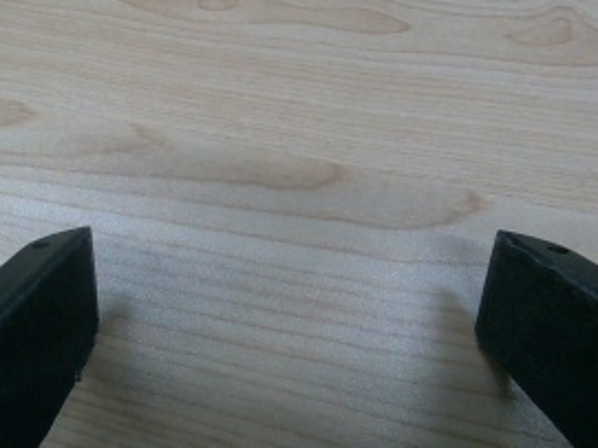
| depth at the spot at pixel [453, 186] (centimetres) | 12.7 |
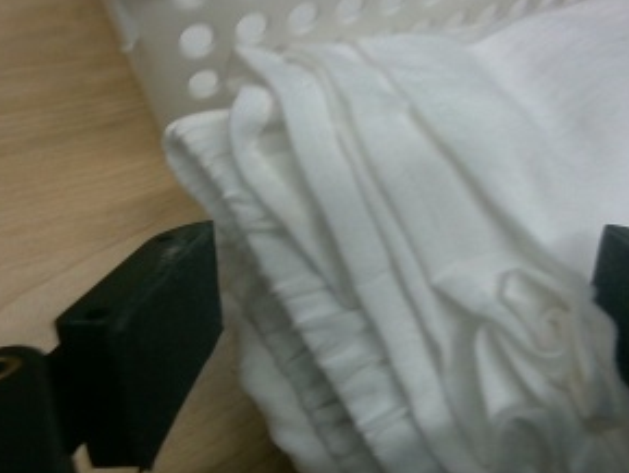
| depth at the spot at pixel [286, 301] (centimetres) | 8.5 |
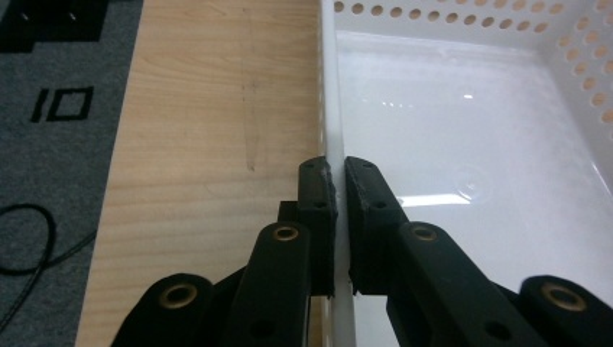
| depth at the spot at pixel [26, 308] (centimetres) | 64.5 |
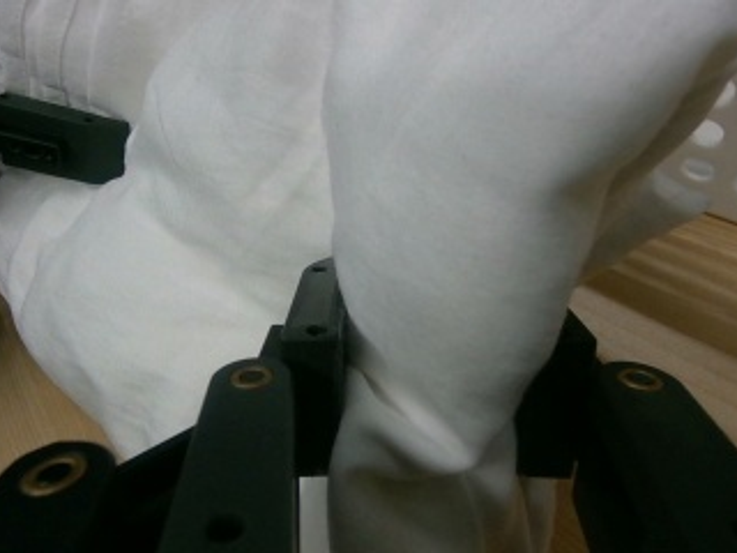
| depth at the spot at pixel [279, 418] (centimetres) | 6.3 |
